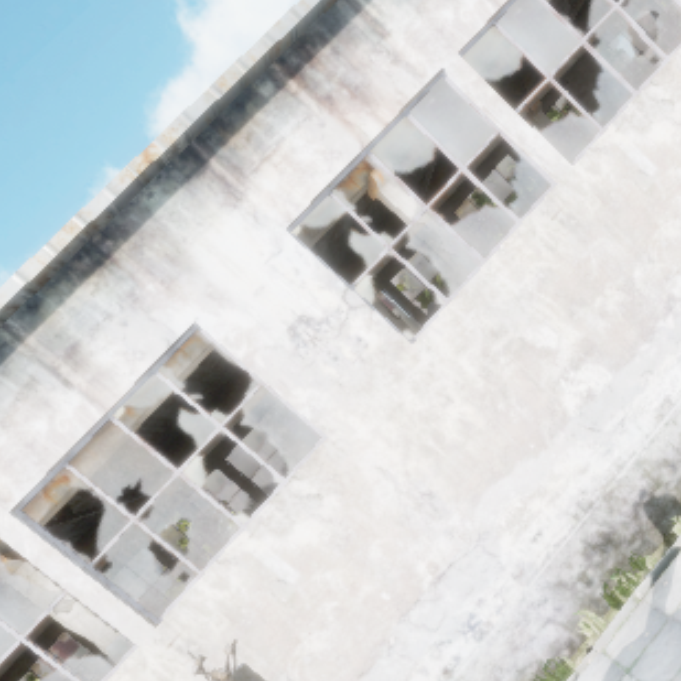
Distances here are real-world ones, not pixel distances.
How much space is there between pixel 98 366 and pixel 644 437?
8656 mm

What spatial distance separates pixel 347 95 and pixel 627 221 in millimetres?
5030

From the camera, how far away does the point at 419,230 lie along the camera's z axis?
14630 millimetres

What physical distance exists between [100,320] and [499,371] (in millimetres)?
6067

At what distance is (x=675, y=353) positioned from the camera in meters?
11.3

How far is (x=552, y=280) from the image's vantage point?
37.6ft

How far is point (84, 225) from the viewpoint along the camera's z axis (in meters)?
11.2

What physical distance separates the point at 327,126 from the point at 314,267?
7.41 ft

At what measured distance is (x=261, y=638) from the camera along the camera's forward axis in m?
10.8

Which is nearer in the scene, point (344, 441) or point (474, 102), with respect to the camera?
point (344, 441)

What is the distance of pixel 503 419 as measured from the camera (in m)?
11.2

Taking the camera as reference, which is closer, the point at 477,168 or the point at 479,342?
the point at 479,342

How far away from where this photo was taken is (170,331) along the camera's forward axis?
1139 cm

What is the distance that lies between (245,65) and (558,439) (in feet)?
24.6

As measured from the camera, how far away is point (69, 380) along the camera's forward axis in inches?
446

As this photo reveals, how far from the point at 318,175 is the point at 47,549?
6.87m

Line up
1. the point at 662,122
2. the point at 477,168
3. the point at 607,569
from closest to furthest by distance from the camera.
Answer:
1. the point at 607,569
2. the point at 662,122
3. the point at 477,168

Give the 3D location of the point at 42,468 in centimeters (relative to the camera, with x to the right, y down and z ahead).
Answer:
(-416, 192, 1116)

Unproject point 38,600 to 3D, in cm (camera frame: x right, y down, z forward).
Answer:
(-530, 478, 1373)

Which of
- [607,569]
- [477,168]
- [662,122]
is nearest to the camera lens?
[607,569]

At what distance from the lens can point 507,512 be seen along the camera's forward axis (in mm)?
10979

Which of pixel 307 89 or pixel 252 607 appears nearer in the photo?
pixel 252 607

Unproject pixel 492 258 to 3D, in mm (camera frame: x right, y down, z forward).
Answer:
(2545, -1324, 11506)
